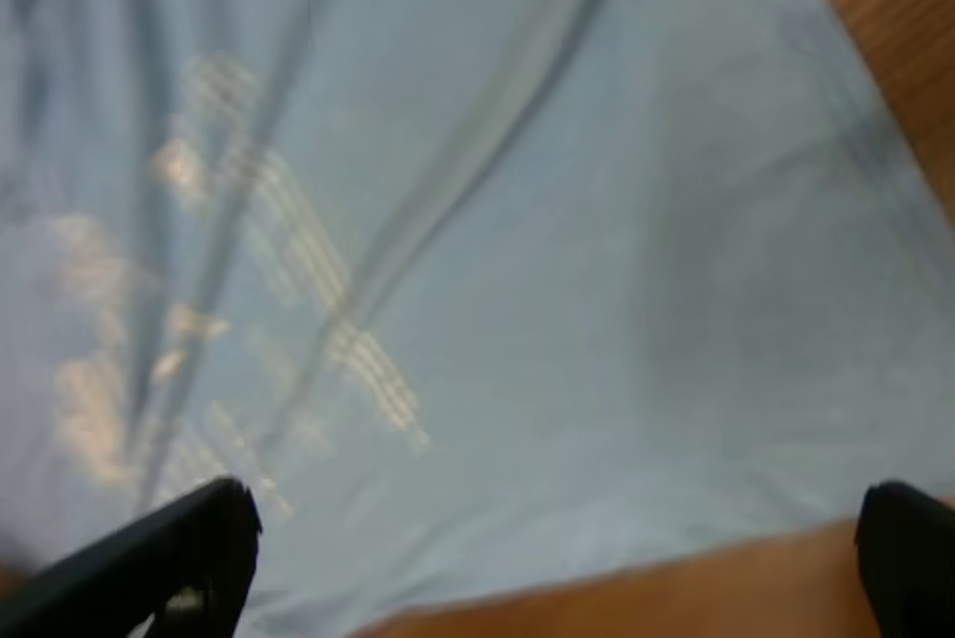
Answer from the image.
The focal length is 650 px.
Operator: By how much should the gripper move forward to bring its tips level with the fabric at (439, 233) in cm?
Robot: 19.1
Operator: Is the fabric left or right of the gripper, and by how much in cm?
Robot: 5.2 left
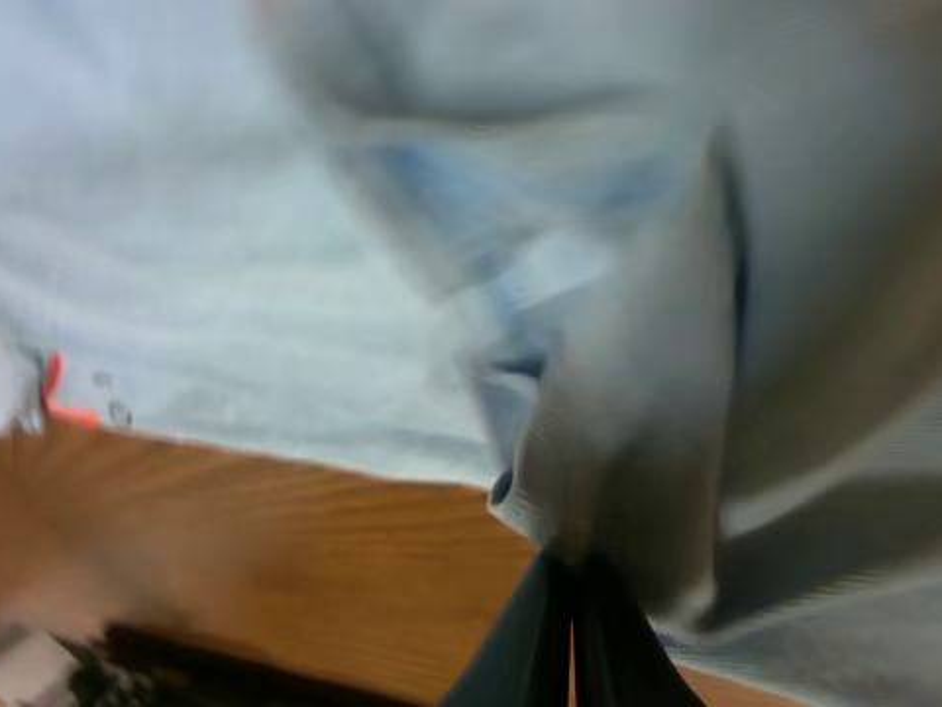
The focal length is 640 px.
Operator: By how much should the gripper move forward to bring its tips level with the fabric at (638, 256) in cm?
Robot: 5.4
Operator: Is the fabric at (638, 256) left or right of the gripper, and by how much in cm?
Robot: 1.4 right
